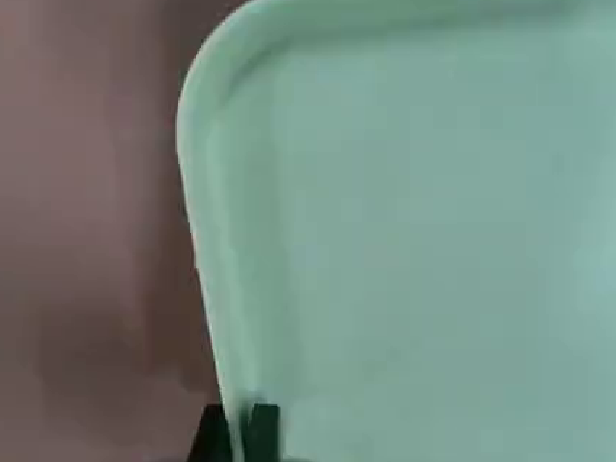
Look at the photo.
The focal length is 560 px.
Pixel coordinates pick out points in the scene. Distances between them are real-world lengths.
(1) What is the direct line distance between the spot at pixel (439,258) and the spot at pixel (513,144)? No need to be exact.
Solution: That's roughly 4 centimeters.
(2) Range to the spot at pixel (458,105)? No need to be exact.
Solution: Its depth is about 16 centimeters.
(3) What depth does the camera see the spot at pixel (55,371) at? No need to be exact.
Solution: Estimated at 15 centimeters.
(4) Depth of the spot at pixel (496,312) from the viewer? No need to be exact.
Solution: Roughly 17 centimeters from the viewpoint.
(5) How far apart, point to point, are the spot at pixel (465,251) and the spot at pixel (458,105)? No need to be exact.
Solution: My estimate is 4 centimeters.
